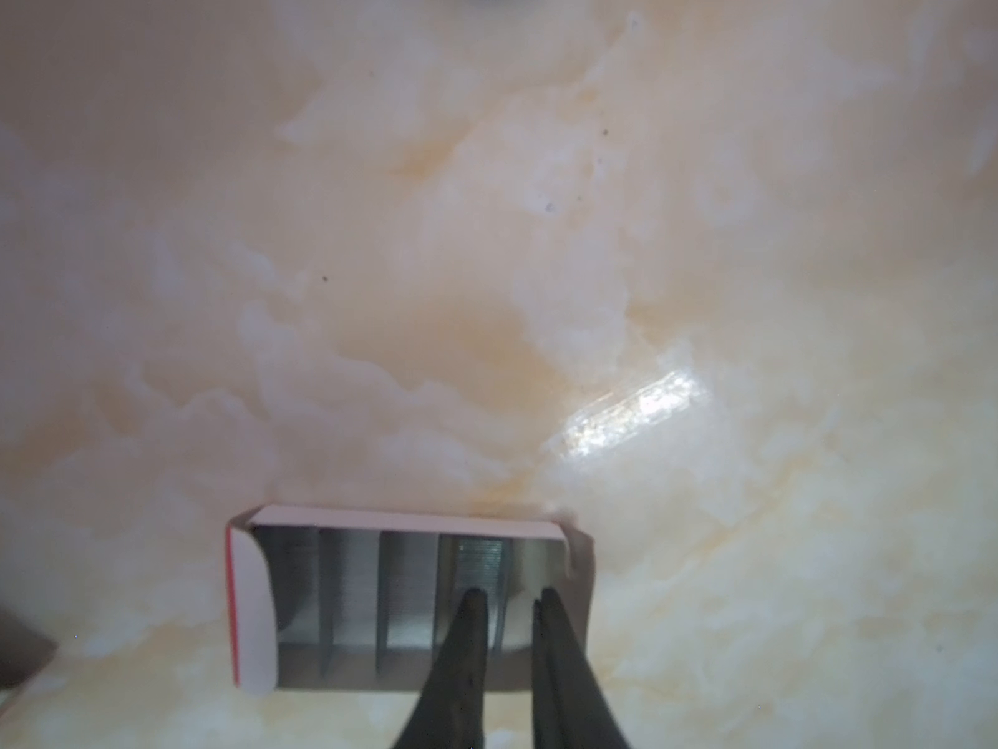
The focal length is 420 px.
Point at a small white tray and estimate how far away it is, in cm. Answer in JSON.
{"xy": [253, 603], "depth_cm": 8.9}
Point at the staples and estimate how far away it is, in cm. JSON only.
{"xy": [482, 560], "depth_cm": 9.9}
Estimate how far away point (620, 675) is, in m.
0.116
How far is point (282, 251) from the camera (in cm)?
8.4
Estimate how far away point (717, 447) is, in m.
0.103
